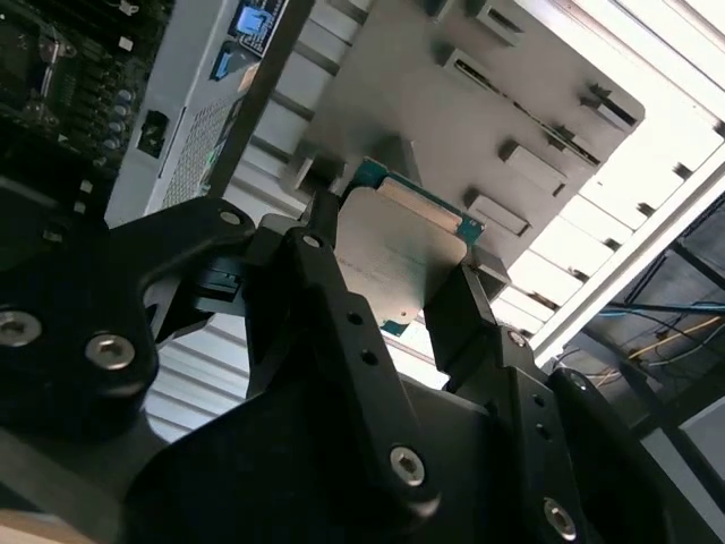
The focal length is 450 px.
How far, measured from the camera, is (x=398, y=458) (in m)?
0.062

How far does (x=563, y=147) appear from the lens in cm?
33.1

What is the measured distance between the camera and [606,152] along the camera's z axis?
35.5 cm

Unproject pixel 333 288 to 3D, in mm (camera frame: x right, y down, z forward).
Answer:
(-6, 4, 92)

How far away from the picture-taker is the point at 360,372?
0.073 meters

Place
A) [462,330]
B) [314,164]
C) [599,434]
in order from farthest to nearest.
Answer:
[314,164] → [462,330] → [599,434]

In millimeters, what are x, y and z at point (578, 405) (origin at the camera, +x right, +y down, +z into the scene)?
(51, 32, 104)

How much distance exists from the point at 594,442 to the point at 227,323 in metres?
0.401

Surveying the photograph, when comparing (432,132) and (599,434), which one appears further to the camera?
(432,132)

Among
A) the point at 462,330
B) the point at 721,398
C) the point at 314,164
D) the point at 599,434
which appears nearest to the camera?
the point at 599,434

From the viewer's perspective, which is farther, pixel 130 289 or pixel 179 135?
pixel 179 135

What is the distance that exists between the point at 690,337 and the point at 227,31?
1.763 m

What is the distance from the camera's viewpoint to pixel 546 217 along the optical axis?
0.384 m

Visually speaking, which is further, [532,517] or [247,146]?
[247,146]

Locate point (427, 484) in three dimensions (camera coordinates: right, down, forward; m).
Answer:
(0.009, 0.029, 0.060)

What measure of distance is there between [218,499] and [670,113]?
1.377 ft

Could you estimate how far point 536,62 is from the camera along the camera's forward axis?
324 mm

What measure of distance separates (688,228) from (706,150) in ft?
3.717

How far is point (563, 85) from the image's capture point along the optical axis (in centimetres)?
33.2

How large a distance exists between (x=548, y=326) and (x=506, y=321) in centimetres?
4.4

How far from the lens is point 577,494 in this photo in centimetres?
7.3

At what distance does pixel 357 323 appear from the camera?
0.286 feet

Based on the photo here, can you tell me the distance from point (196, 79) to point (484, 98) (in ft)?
0.752
